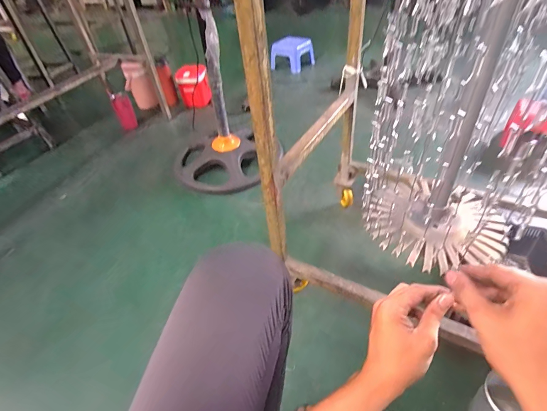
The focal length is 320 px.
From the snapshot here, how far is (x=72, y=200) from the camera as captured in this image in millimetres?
1311

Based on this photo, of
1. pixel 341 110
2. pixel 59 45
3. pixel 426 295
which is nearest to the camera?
pixel 426 295

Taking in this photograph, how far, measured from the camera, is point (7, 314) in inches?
38.77

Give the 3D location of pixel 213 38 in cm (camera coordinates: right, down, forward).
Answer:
(-19.7, -55.1, 106.2)

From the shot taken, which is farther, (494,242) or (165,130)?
(165,130)

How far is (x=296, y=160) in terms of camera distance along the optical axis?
27.07 inches

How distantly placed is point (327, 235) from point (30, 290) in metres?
0.994

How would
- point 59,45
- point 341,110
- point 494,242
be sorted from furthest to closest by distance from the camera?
point 59,45 > point 341,110 > point 494,242

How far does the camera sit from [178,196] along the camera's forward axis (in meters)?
1.197

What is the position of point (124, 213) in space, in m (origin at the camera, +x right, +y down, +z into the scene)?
(-0.539, 0.029, 1.171)

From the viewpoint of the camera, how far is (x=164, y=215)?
1149 mm

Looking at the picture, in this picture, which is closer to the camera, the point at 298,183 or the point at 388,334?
the point at 388,334

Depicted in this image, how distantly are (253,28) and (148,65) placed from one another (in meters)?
1.240

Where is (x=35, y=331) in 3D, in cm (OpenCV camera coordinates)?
(-71.9, 38.1, 98.0)

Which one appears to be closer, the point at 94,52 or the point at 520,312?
the point at 520,312

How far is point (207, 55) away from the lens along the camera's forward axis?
1078mm

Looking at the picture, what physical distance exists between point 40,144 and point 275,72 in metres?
1.385

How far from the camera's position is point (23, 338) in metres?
0.964

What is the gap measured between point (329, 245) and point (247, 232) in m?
0.294

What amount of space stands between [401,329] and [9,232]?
133.1 centimetres

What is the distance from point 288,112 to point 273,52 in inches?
28.75

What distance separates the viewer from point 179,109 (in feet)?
6.126

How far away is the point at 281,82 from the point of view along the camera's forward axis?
199.7cm
